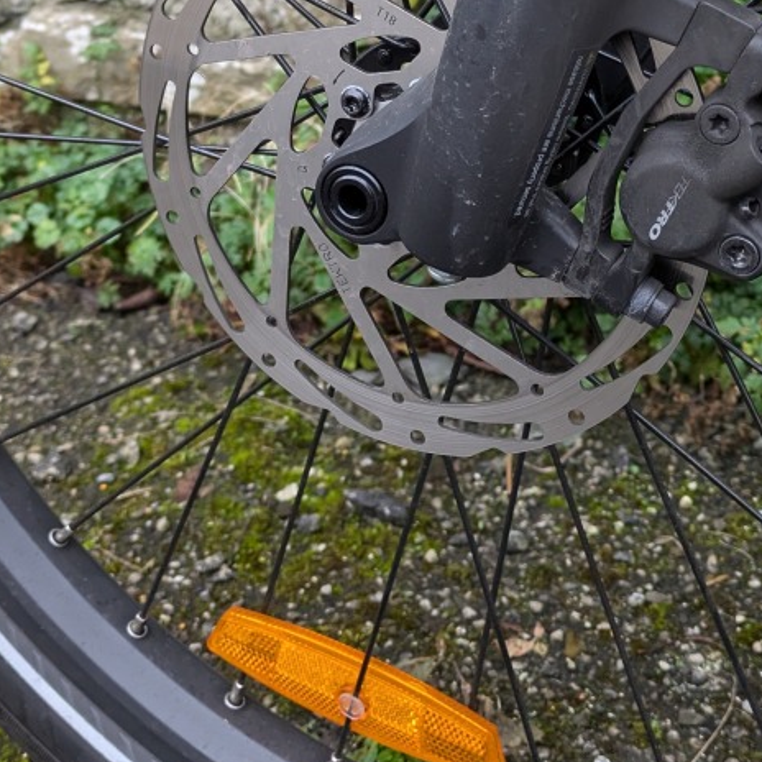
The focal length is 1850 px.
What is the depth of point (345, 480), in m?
0.86
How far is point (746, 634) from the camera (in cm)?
77.6
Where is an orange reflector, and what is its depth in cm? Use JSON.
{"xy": [375, 702], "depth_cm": 59.3}
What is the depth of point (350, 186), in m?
0.54
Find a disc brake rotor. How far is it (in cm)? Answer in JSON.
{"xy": [288, 112], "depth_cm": 56.2}
